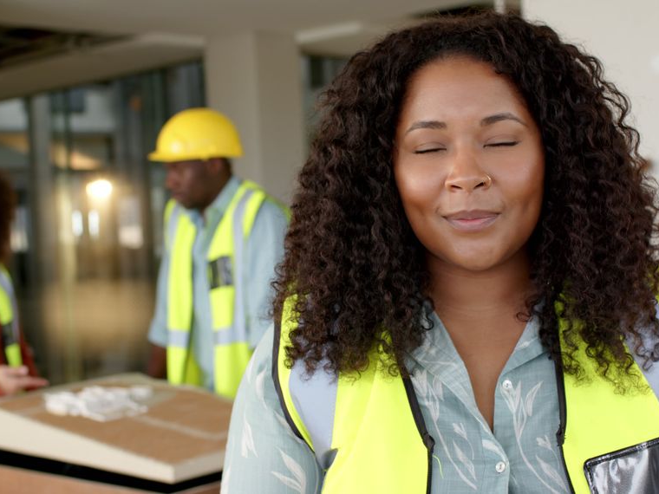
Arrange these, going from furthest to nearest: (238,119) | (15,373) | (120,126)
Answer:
(120,126)
(238,119)
(15,373)

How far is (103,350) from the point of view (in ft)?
32.7

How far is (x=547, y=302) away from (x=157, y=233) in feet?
28.3

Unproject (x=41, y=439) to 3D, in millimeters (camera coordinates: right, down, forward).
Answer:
(-796, 533, 2641)

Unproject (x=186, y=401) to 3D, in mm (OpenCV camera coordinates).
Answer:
(-442, 480, 2967)

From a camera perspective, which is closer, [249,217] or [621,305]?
[621,305]

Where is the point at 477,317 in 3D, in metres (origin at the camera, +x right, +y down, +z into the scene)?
(0.20, 0.10, 1.30)

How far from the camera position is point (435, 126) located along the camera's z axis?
47.9 inches

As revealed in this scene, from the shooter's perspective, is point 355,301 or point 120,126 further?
point 120,126

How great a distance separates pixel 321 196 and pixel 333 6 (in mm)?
5810

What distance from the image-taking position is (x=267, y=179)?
781 cm

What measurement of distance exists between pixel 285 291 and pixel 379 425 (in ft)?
0.86

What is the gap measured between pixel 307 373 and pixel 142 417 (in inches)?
63.8

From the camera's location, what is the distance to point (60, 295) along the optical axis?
33.0 feet

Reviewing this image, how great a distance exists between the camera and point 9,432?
109 inches

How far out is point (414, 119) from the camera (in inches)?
48.8

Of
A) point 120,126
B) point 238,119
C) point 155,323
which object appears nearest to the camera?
point 155,323

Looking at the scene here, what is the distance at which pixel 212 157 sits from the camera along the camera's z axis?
4.26 meters

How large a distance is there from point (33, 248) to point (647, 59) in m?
7.98

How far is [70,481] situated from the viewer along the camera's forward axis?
2.41 m

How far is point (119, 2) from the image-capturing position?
253 inches

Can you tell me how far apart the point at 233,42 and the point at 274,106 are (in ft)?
2.06

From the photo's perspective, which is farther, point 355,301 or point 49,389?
point 49,389
